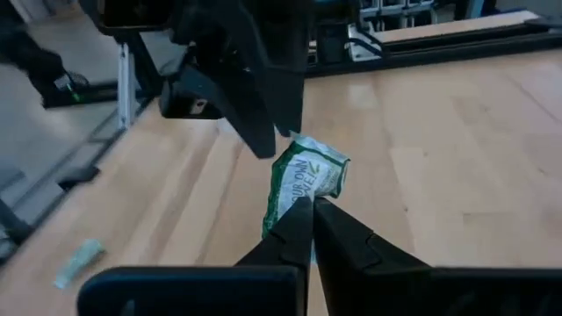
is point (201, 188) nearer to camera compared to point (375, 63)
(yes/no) Yes
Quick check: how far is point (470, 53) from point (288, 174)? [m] 0.486 meters
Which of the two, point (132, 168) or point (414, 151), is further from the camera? Point (132, 168)
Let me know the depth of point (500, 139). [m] 0.312 meters
